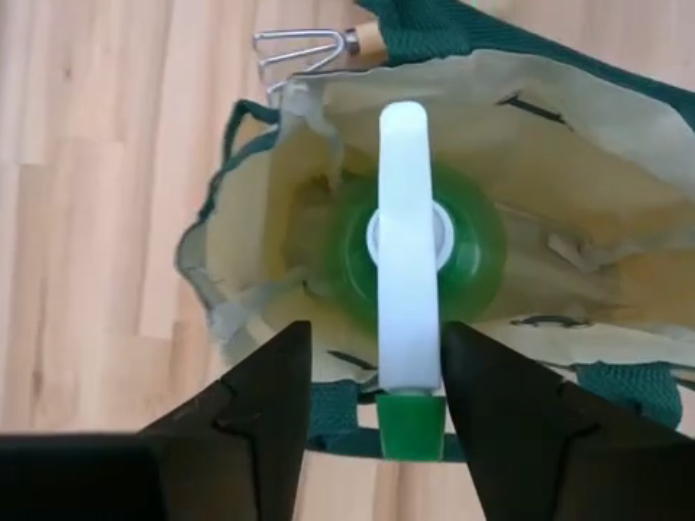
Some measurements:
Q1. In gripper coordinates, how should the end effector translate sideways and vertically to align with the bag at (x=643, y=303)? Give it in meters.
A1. 0.145 m right, 0.043 m down

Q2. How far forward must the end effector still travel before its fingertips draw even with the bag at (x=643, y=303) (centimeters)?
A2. 11.9 cm

